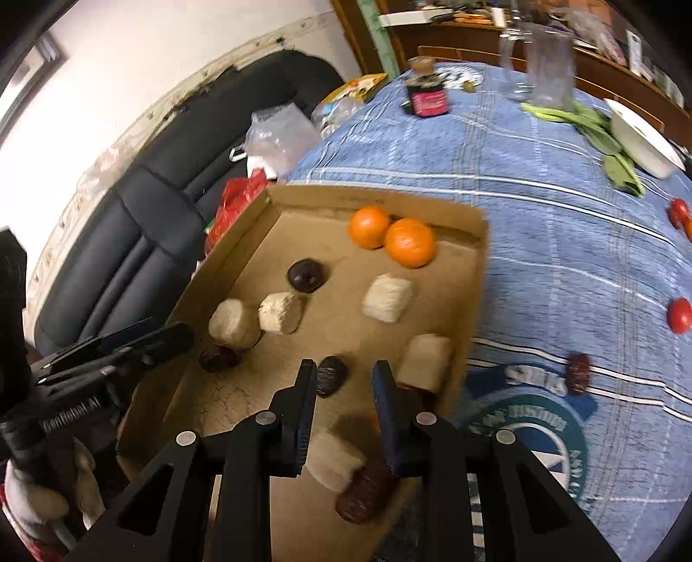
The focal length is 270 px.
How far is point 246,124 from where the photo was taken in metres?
0.791

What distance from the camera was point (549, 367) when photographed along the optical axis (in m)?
0.127

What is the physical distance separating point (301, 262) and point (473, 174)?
169 mm

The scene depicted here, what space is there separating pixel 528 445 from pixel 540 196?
0.630ft

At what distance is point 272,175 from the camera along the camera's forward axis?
0.666 metres

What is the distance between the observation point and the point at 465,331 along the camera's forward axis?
0.138 metres

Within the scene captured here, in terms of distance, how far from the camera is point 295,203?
23.9cm

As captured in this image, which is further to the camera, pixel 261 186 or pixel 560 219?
pixel 261 186

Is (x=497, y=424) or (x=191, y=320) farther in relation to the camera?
(x=191, y=320)

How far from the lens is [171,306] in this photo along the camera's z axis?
0.838 meters

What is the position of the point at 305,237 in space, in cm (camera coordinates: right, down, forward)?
(-3.3, -5.6, 23.6)

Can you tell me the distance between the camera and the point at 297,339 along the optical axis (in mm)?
187

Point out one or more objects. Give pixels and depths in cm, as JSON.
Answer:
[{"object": "cardboard tray", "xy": [242, 242], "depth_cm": 23.5}, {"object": "dark date", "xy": [331, 375], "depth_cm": 15.4}, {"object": "jar", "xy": [426, 97], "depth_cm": 26.0}, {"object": "dark round fruit", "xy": [305, 275], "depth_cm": 18.9}, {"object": "reddish date", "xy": [217, 358], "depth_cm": 17.7}]

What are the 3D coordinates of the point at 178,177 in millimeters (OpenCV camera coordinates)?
(-570, -423, 731)

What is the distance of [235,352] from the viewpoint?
194mm

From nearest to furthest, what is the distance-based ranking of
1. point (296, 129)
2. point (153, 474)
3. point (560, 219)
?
point (153, 474) → point (560, 219) → point (296, 129)

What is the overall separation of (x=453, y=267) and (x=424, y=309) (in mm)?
41

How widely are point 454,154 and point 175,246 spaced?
90.6 centimetres
